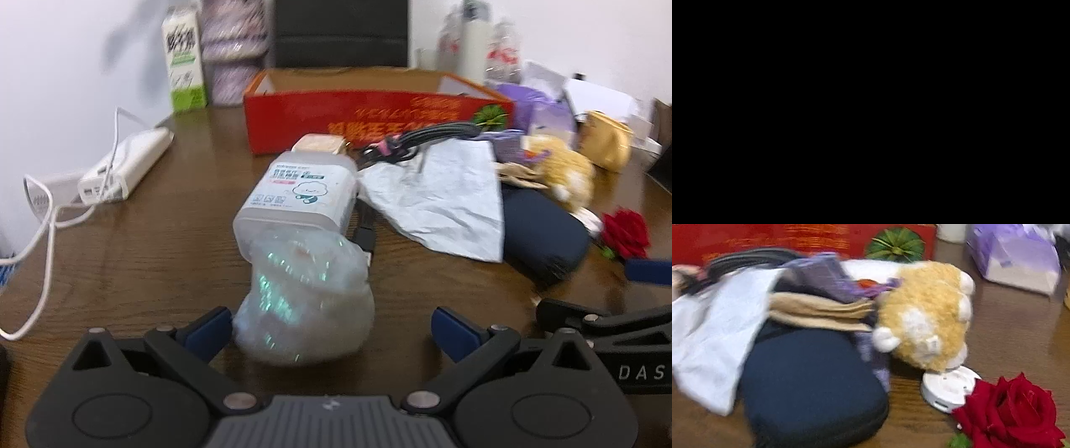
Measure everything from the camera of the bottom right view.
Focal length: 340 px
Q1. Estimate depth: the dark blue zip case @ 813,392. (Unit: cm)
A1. 16.0cm.

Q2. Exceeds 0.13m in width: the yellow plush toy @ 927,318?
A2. No.

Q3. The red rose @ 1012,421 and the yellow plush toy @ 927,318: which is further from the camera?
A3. The yellow plush toy.

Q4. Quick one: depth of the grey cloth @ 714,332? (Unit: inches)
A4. 7.6in.

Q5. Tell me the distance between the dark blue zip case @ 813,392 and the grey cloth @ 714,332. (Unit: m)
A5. 0.079m.

